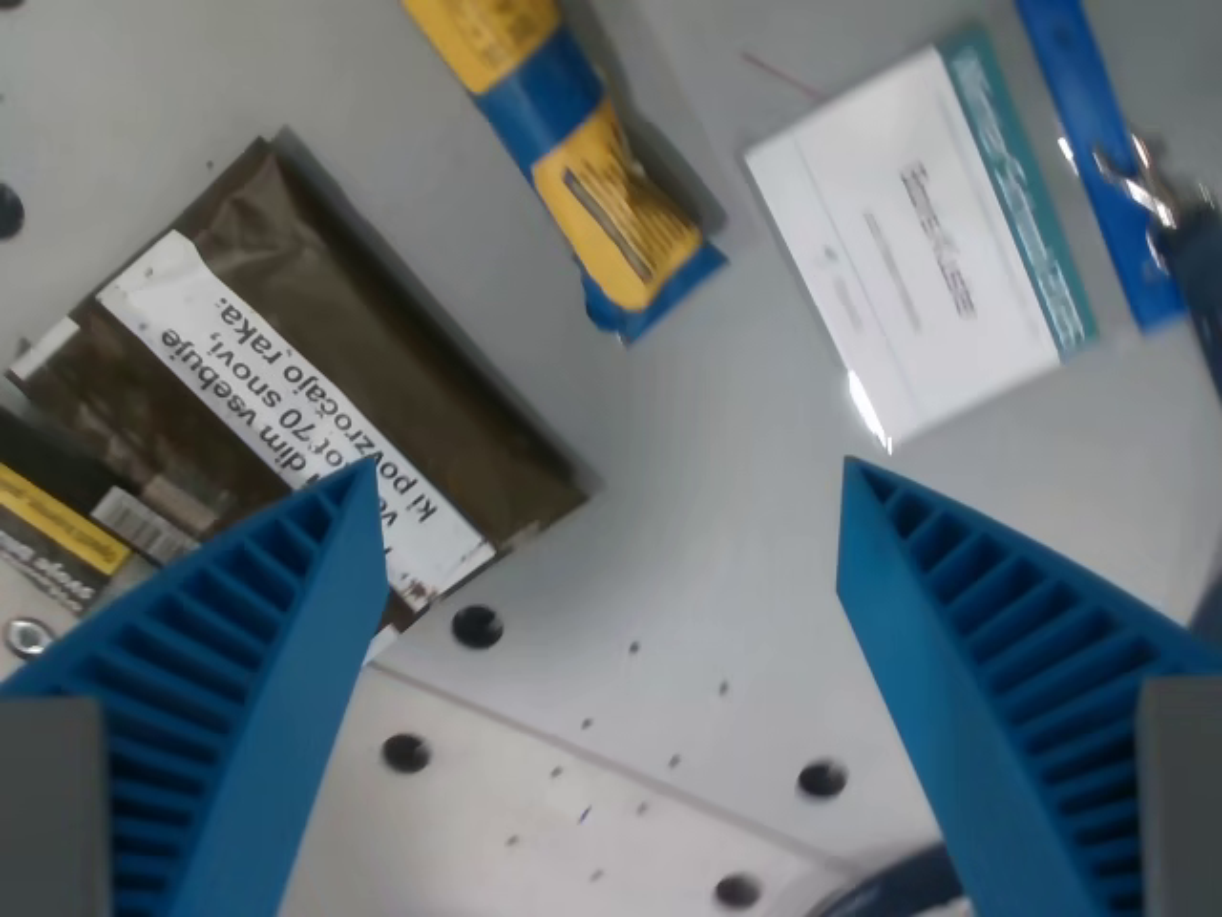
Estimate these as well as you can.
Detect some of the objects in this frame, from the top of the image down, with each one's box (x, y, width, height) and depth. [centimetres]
1. yellow blue snack wrapper: [403, 0, 323, 342]; 31.6 cm
2. blue lanyard: [1016, 0, 170, 331]; 32.8 cm
3. black yellow packet: [8, 141, 576, 486]; 35.4 cm
4. black yellow packet: [0, 411, 132, 204]; 35.4 cm

